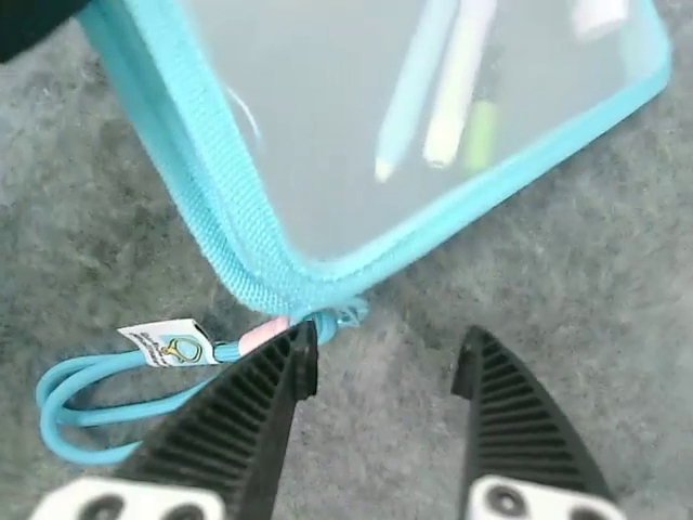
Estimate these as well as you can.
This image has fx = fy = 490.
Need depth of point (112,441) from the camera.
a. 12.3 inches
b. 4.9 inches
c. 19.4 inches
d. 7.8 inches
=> d. 7.8 inches
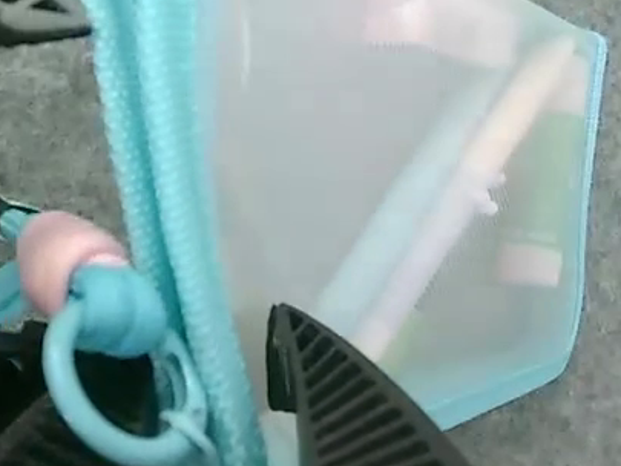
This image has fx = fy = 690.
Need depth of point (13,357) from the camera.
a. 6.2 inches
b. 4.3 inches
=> b. 4.3 inches
